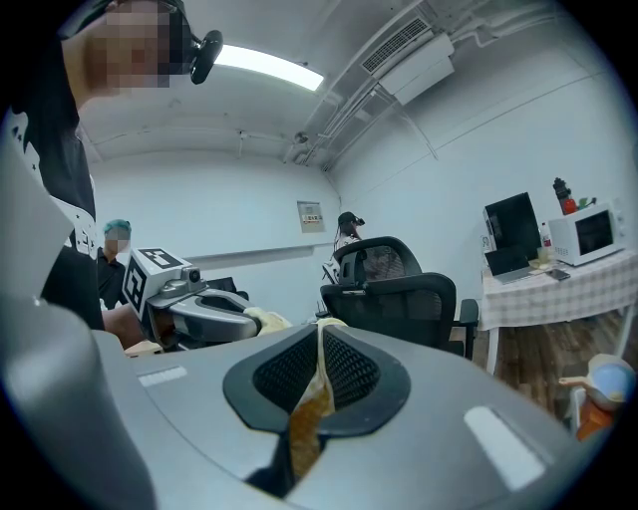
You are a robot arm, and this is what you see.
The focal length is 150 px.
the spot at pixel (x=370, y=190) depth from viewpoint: 7.5 feet.
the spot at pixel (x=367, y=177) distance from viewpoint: 7.5 feet.
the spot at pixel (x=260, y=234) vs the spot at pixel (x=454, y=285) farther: The spot at pixel (x=260, y=234).
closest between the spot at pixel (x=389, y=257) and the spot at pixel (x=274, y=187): The spot at pixel (x=389, y=257).
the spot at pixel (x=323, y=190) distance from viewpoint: 9.1 feet.
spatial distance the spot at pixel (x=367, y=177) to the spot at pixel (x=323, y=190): 2.9 feet.
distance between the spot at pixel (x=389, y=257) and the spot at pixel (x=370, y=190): 7.2 feet.
